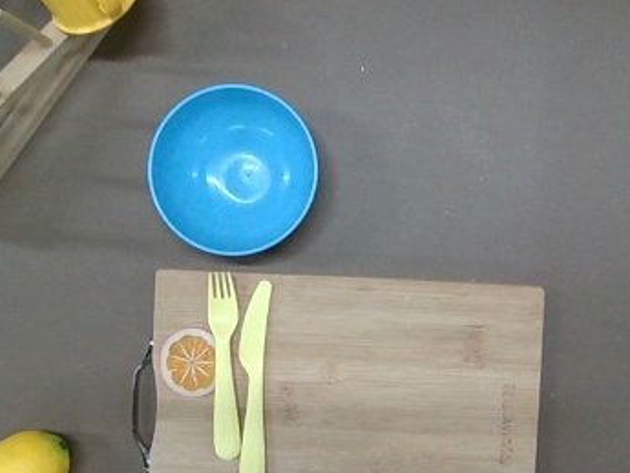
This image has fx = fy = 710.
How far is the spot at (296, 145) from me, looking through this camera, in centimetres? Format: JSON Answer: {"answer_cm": 57.9}
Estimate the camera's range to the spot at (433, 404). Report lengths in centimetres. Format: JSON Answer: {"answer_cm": 58.0}
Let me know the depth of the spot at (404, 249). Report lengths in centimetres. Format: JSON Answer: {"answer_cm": 59.8}
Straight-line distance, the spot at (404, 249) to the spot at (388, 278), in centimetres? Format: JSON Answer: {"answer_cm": 2.9}
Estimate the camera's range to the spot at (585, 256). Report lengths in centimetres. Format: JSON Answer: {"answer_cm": 58.2}
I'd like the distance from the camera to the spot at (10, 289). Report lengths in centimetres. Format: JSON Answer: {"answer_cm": 63.4}
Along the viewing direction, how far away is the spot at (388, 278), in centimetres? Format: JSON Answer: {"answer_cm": 59.2}
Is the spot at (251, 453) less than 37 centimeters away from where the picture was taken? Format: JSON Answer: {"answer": false}
